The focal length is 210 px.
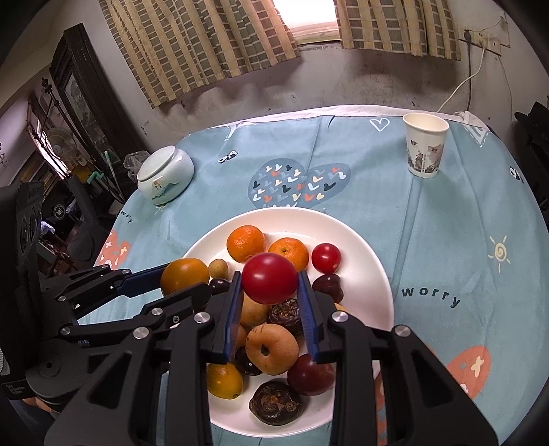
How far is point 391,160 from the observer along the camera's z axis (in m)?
0.29

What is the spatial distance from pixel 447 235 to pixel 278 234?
0.22 m

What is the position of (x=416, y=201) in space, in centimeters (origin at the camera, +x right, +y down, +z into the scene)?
(19.3, -3.0, 23.2)

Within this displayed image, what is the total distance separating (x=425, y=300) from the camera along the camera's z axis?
0.16 meters

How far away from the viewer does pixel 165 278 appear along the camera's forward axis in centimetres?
14.5

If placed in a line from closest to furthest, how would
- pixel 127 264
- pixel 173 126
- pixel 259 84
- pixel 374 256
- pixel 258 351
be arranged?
1. pixel 258 351
2. pixel 374 256
3. pixel 127 264
4. pixel 259 84
5. pixel 173 126

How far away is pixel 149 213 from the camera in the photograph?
0.42m

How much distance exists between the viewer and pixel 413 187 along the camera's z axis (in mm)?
246

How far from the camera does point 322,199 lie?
0.29 m

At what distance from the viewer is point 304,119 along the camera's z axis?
438mm

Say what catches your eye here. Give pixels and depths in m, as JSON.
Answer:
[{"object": "glossy red tomato", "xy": [270, 283], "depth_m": 0.107}]

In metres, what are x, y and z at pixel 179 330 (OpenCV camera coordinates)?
(-0.035, 0.040, 0.067)

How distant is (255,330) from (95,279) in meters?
0.14

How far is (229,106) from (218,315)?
1.13 metres

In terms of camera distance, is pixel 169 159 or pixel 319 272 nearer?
pixel 319 272

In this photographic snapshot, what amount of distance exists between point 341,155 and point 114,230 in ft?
1.71

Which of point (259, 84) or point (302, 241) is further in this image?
point (259, 84)

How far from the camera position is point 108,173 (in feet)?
4.41
